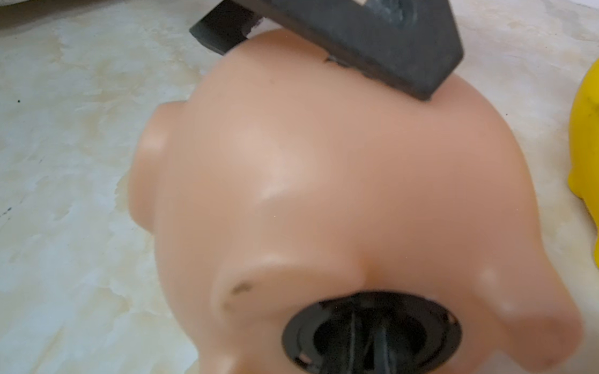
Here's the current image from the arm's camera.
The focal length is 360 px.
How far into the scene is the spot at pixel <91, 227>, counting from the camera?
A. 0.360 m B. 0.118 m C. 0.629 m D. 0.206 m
D. 0.206 m
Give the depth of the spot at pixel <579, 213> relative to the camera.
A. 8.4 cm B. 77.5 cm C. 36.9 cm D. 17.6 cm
D. 17.6 cm
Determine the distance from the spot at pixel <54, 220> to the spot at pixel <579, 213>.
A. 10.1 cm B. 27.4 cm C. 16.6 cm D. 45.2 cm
B. 27.4 cm
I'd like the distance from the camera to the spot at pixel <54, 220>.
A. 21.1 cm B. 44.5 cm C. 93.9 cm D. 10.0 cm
A. 21.1 cm
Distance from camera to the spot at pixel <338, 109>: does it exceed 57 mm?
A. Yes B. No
A. Yes
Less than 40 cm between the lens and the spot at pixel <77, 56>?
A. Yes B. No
A. Yes
